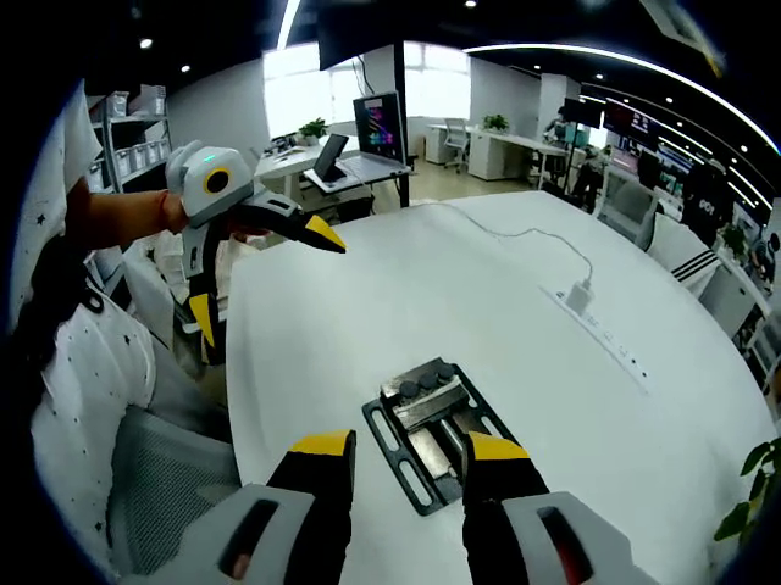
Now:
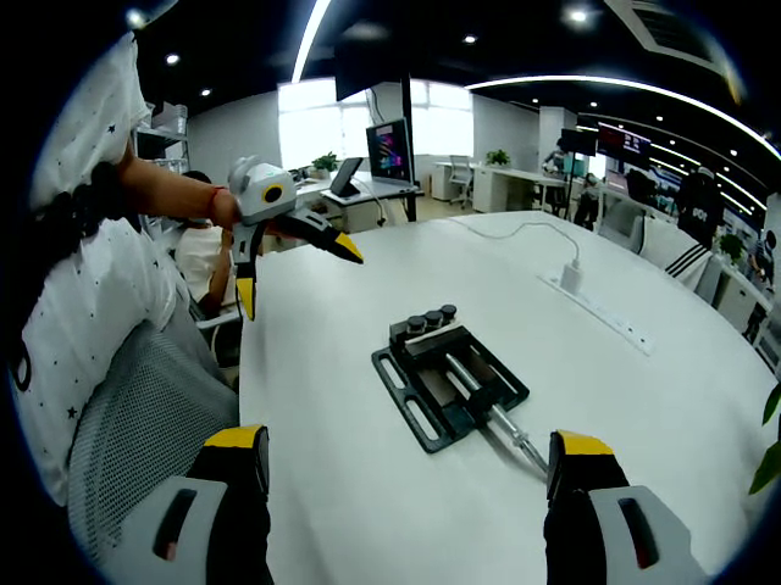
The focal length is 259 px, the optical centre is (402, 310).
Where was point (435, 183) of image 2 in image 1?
[429, 145]
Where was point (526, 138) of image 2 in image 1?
[526, 103]
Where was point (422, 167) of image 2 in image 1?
[416, 128]
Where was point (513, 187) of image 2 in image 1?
[510, 151]
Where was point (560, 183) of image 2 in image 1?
[561, 152]
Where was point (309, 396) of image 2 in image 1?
hidden
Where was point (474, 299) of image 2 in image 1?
[473, 324]
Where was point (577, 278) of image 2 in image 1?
[587, 299]
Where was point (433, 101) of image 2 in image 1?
[429, 63]
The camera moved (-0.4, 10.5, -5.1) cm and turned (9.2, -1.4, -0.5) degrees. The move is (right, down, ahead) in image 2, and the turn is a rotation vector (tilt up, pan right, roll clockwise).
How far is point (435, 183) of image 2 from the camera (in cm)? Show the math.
In image 1: (429, 145)
Lens distortion: too large to triangulate
Depth by eye ≈ 426.3 cm
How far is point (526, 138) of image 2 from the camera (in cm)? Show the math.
In image 1: (526, 103)
Lens distortion: too large to triangulate
Depth by eye ≈ 469.3 cm
